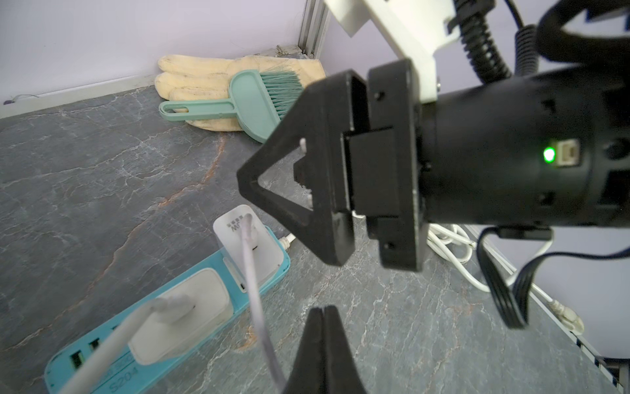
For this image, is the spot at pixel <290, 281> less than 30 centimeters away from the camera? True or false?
True

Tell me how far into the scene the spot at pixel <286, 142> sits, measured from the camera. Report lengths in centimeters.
9.6 centimeters or so.

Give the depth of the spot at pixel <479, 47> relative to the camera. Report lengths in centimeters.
Close to 8.3 centimeters.

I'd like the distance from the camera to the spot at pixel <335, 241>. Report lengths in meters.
Maybe 0.087 meters.

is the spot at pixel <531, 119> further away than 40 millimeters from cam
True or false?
True

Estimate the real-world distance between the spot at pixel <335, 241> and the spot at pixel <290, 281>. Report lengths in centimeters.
The distance is about 15.6 centimeters.

